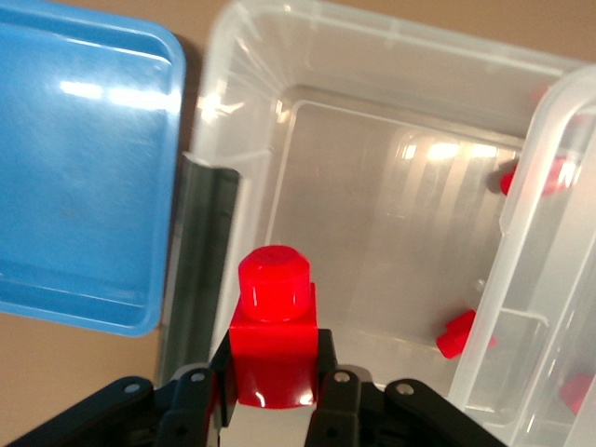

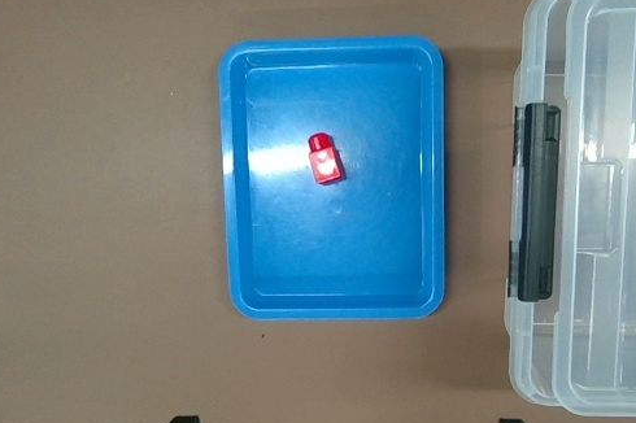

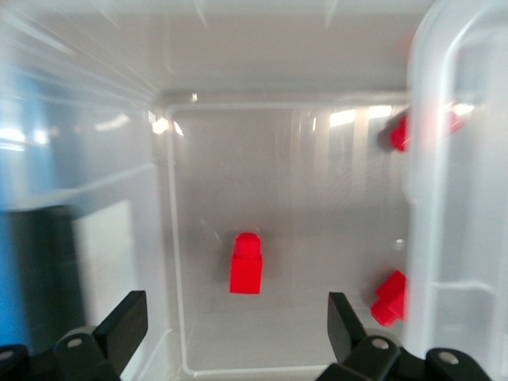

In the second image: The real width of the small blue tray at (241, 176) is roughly 10.4 in.
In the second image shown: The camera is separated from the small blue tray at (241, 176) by 24.3 in.
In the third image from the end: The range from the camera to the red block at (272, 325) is 5.0 in.
